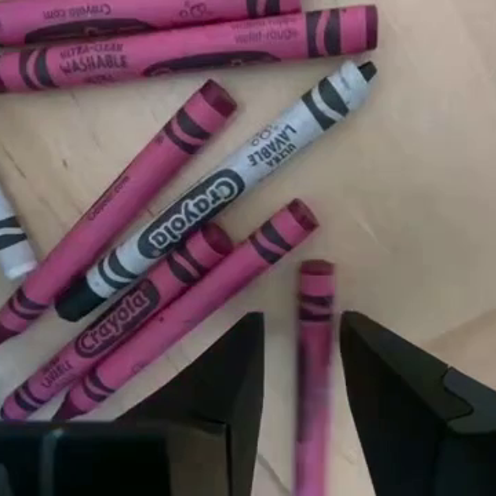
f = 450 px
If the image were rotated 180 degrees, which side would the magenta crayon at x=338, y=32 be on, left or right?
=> Left
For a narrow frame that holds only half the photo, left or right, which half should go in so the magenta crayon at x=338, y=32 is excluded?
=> Left
